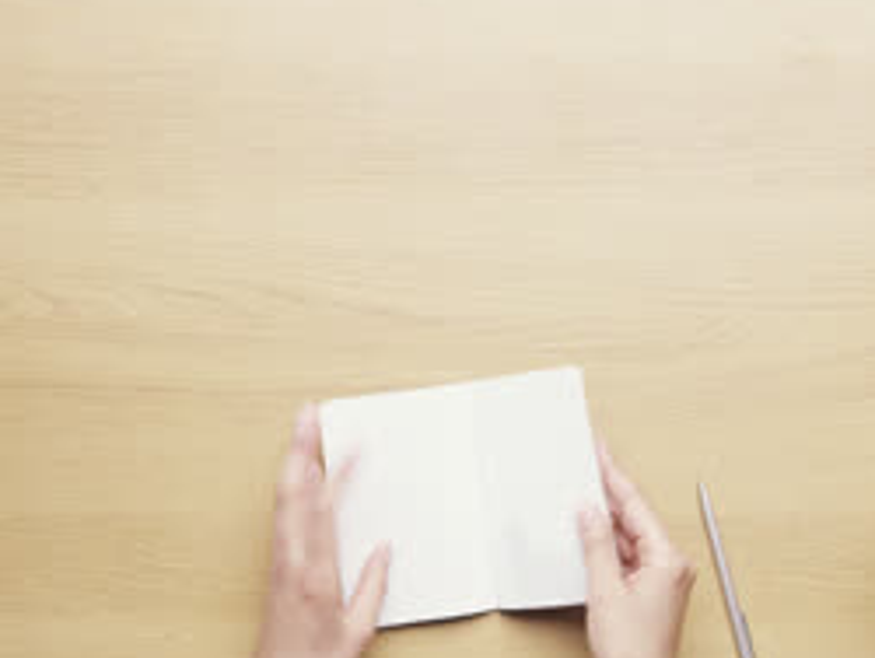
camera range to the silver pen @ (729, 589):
73cm
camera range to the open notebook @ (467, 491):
73cm
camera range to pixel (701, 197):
75cm
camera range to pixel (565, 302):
75cm
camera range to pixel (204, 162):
75cm
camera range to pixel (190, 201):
75cm
